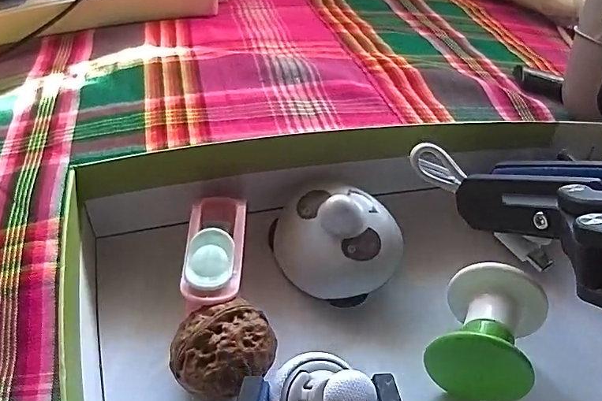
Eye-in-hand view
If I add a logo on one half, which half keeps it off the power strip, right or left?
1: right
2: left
1
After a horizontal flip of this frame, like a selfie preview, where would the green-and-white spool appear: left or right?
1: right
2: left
2
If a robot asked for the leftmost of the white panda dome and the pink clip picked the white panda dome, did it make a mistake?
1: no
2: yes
2
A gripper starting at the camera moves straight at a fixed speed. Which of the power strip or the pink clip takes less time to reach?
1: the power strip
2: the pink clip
2
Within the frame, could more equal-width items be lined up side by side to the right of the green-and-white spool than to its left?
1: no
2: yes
1
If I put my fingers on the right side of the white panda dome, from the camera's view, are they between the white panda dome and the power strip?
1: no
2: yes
1
